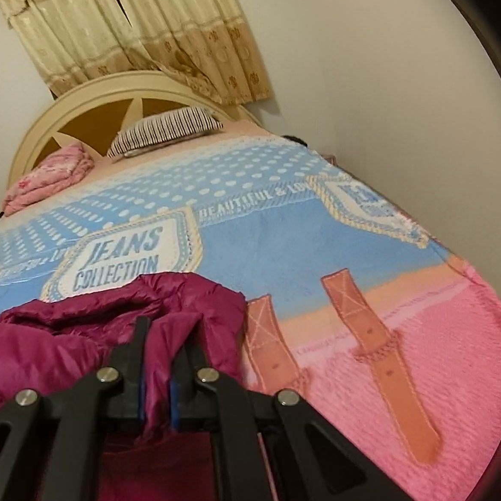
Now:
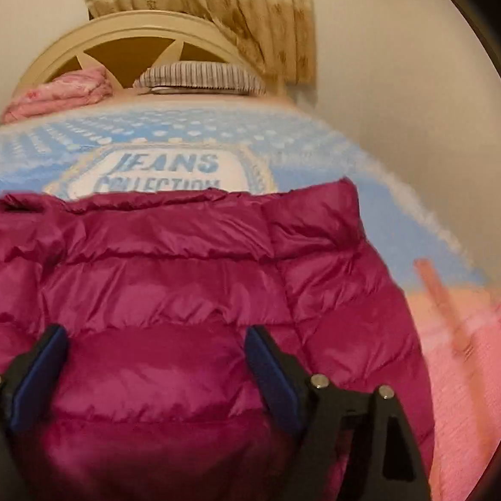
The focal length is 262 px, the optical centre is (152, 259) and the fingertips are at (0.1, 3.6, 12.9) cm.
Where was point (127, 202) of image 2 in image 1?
[83, 309]
